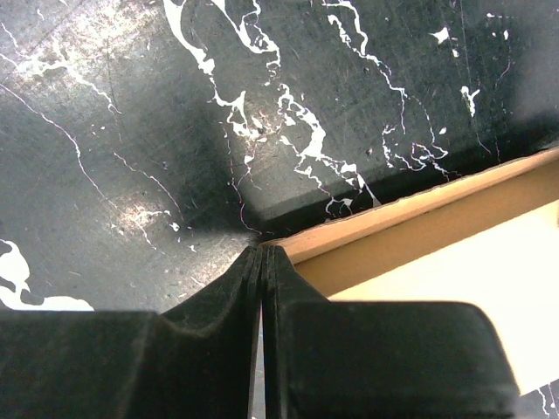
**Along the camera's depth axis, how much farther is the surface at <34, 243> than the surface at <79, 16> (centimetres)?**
2.3 cm.

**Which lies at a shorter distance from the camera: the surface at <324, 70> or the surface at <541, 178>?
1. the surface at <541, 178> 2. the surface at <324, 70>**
2

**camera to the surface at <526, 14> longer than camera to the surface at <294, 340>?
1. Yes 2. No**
1

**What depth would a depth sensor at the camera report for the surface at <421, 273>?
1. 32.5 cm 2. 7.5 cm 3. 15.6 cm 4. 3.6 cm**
3

